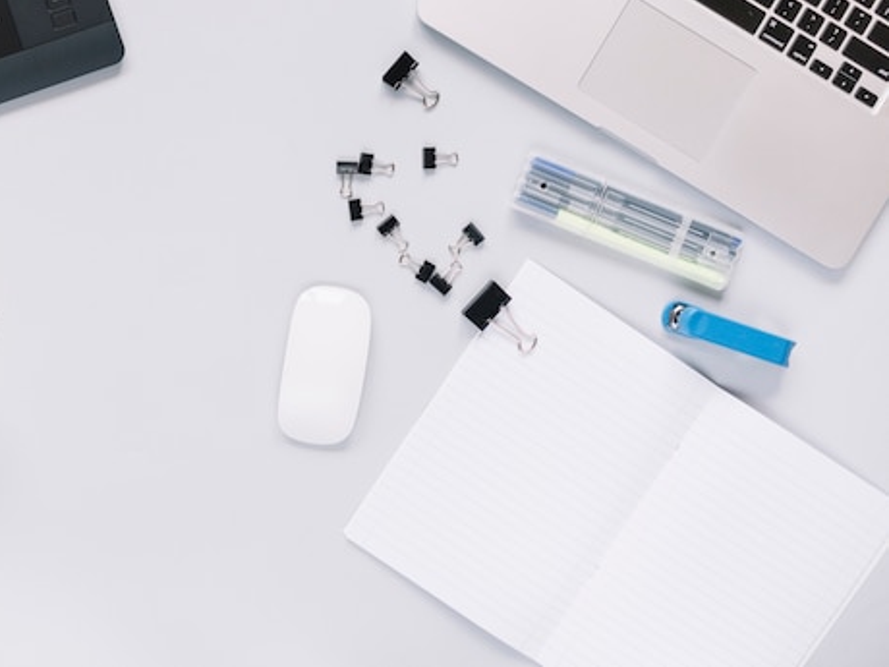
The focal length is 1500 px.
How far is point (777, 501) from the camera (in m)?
1.083
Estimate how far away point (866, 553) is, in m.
1.088
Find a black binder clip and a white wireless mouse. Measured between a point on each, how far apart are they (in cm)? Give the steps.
Black binder clip: pixel (493, 314), depth ≈ 107.0 cm
White wireless mouse: pixel (323, 366), depth ≈ 107.0 cm
Difference in the image plane ≈ 12.7 cm
Depth difference = 107.0 - 107.0 = 0.0 cm
Straight-line distance = √(difference in the image plane² + depth difference²) = √(12.7² + 0.0²) = 12.7 cm
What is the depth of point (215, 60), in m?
1.066
